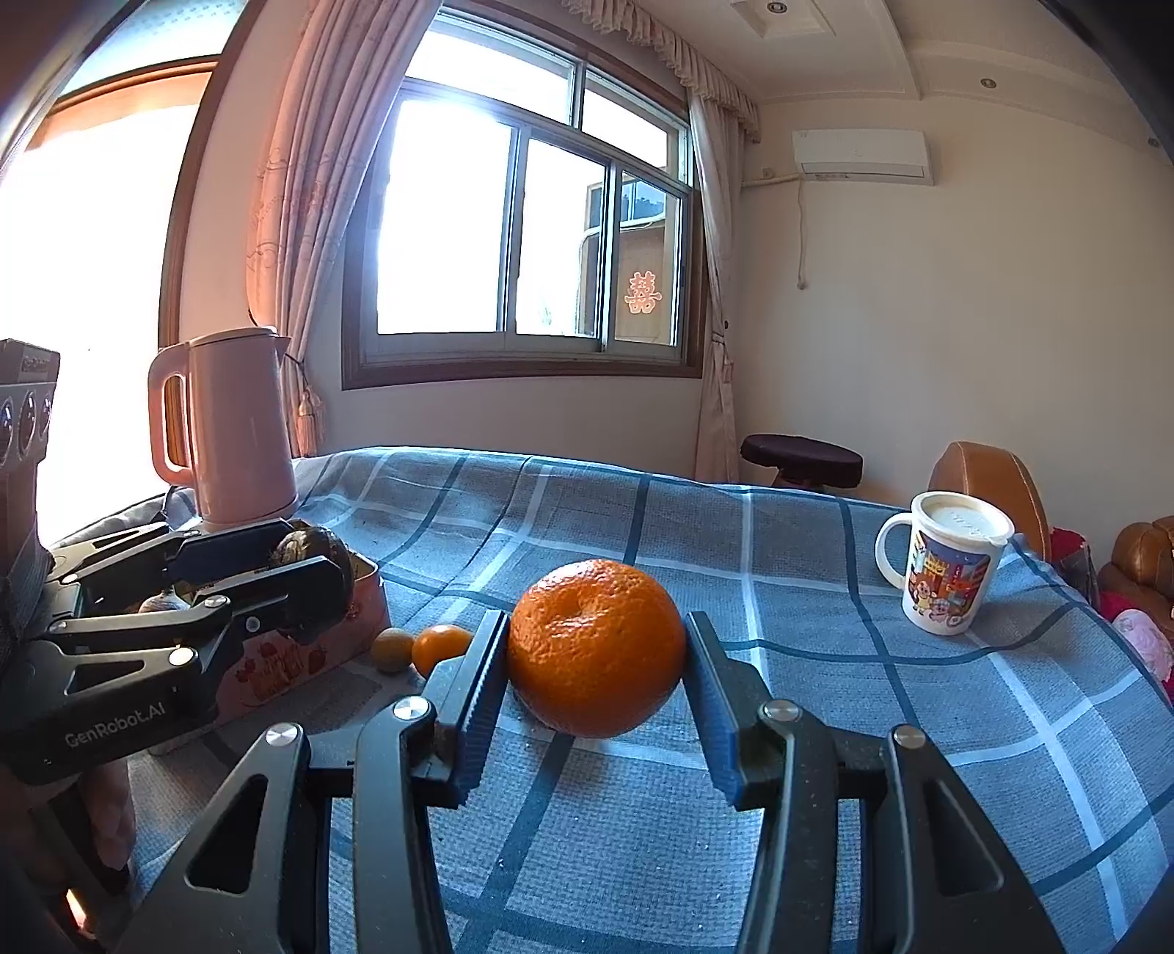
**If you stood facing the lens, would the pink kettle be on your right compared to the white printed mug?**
Yes

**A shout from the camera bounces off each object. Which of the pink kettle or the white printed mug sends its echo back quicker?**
The white printed mug

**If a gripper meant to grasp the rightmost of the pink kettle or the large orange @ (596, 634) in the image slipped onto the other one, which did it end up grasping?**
The pink kettle

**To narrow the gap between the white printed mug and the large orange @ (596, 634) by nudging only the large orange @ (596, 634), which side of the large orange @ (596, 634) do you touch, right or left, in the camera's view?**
Left

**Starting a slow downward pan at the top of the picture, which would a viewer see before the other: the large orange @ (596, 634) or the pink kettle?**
The pink kettle

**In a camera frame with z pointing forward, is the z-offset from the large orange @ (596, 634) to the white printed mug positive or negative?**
Positive

